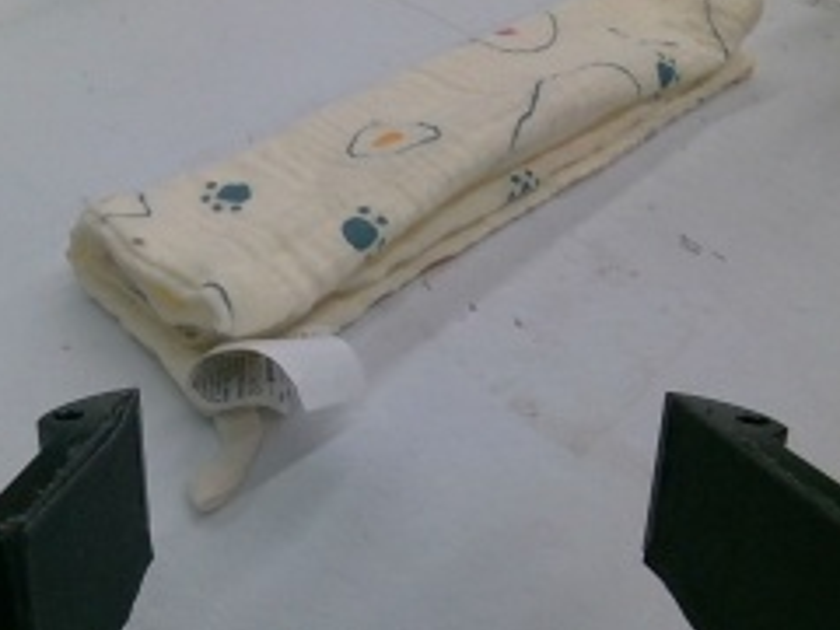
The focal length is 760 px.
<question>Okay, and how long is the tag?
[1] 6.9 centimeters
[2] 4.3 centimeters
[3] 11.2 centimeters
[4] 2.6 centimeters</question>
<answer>[2]</answer>
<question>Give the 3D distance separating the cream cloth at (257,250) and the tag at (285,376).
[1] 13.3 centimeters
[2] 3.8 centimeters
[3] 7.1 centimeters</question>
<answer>[2]</answer>
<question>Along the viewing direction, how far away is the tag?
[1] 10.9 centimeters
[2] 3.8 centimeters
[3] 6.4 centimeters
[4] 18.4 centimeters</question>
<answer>[4]</answer>
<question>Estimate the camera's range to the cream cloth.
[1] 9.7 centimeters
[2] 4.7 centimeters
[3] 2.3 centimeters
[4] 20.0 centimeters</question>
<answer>[4]</answer>
